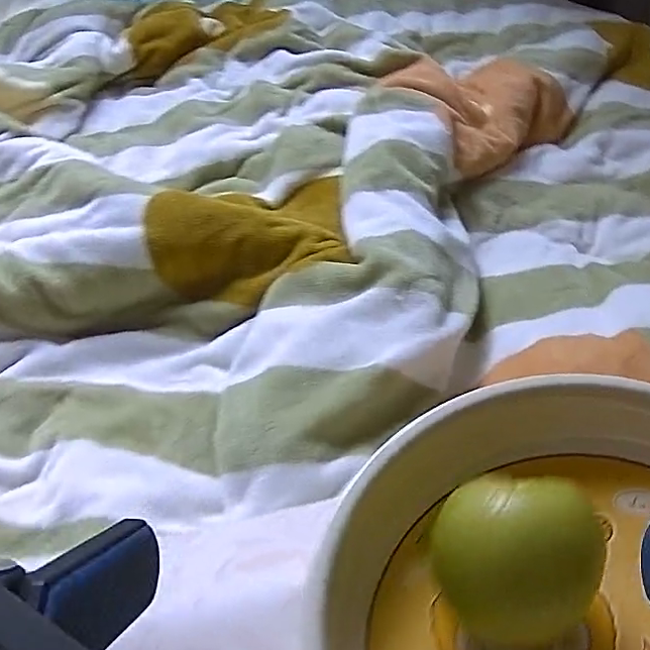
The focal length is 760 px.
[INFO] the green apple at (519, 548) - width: 51 millimetres
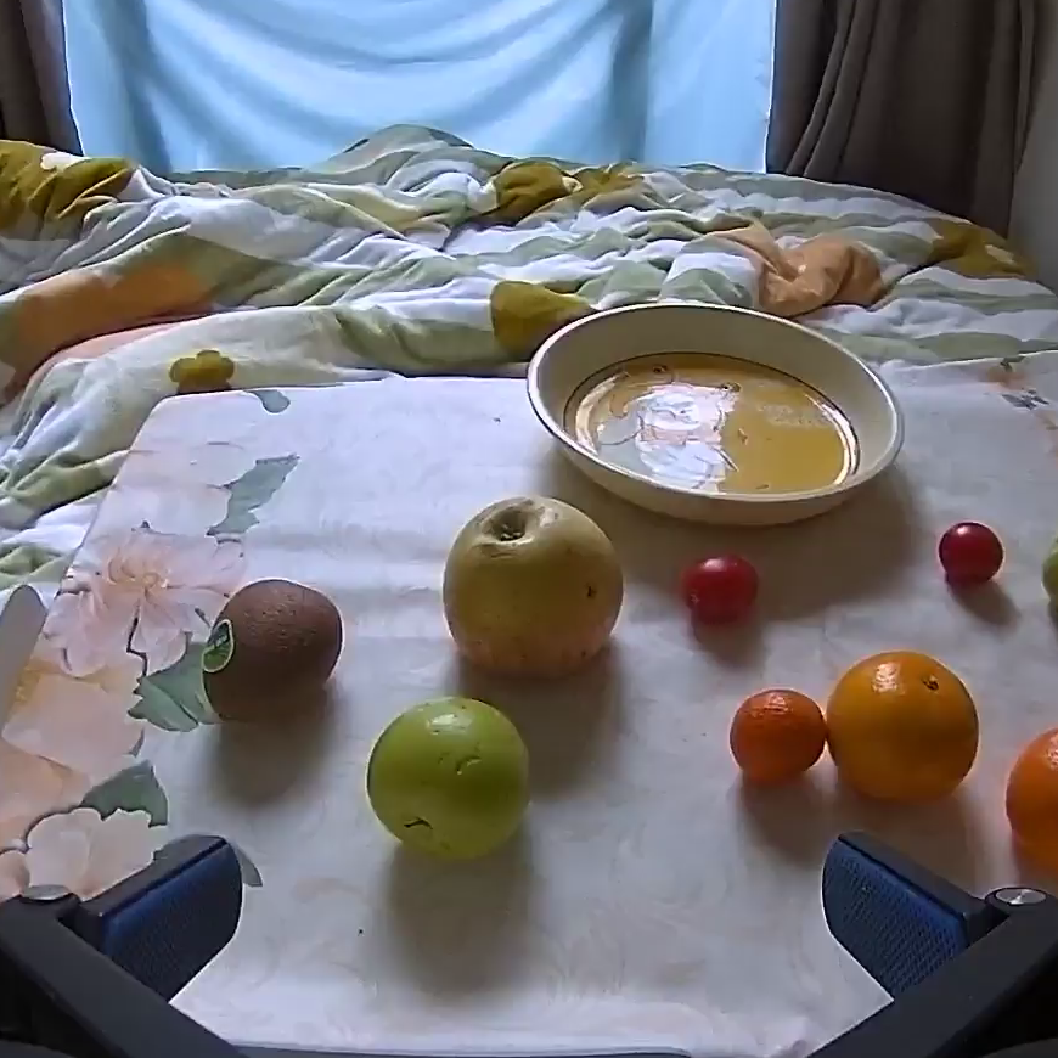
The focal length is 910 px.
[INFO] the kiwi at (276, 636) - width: 50 millimetres
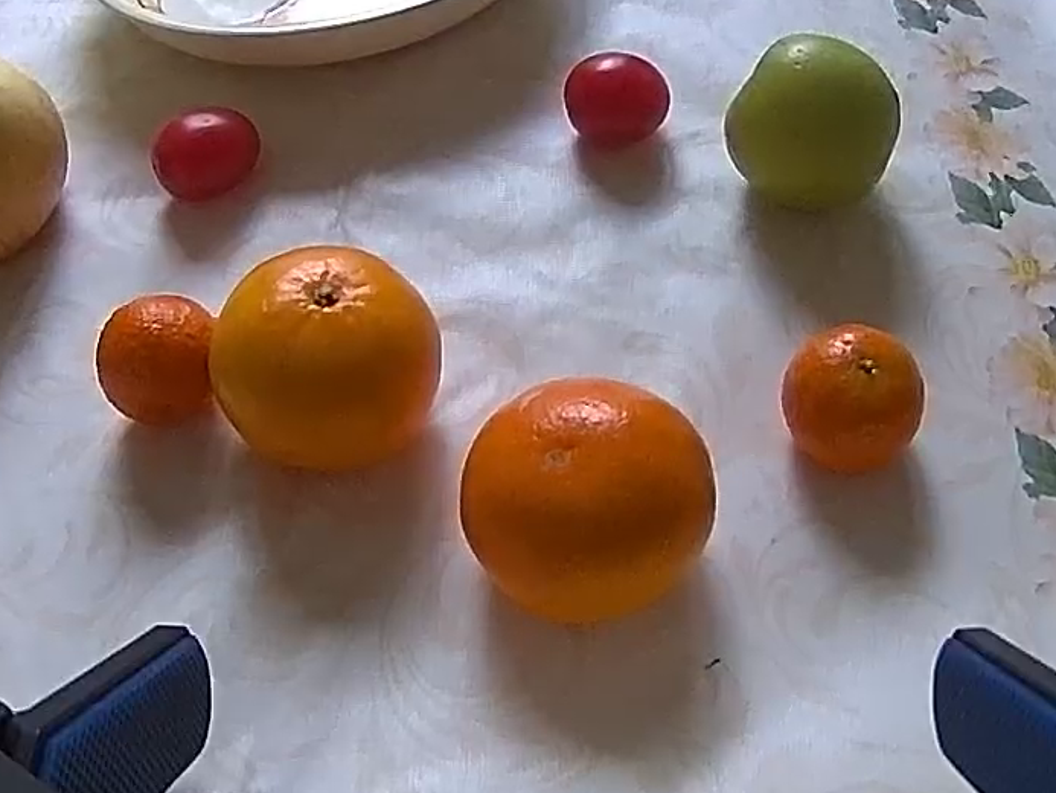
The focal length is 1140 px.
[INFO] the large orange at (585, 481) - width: 56 millimetres
